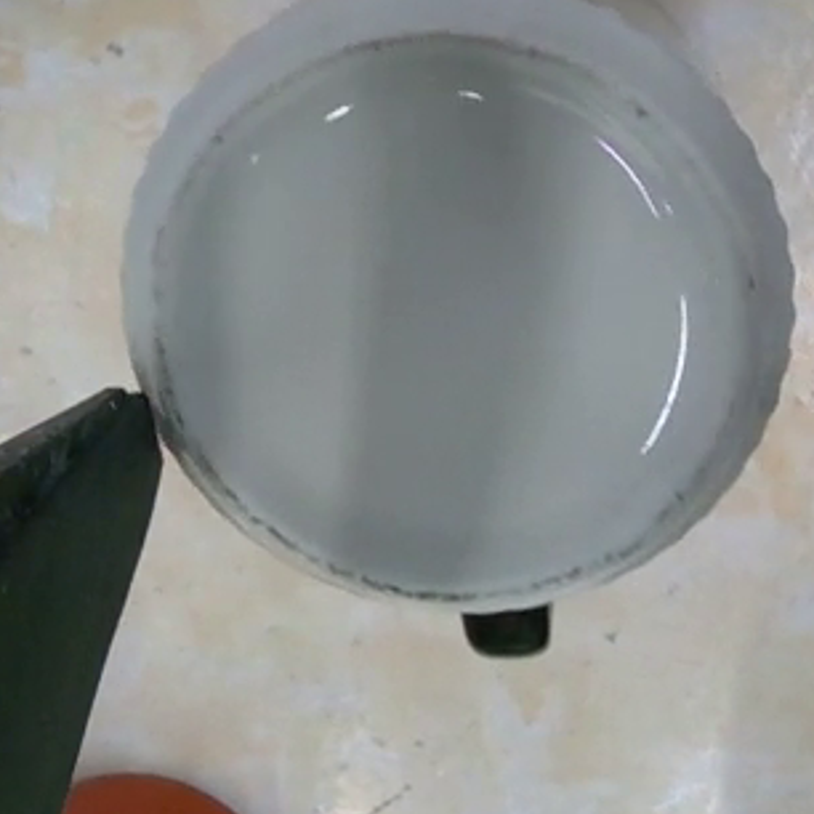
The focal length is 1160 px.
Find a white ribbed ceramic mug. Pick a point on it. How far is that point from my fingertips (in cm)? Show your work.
Where the fingertips would meet: pixel (493, 409), depth ≈ 14.9 cm
White ribbed ceramic mug: pixel (456, 262), depth ≈ 13.5 cm
Ahead = object depth - fingertip depth = 13.5 - 14.9 = -1.4 cm
Right of the fingertips ≈ -0.4 cm
Down from the fingertips ≈ -1.9 cm
Straight-line distance = √(ahead² + right² + down²) = √((-1.4)² + (-0.4)² + (-1.9)²) = 2.4 cm
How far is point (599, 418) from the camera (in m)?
0.14
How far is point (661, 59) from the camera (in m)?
0.13
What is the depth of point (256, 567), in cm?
25.9
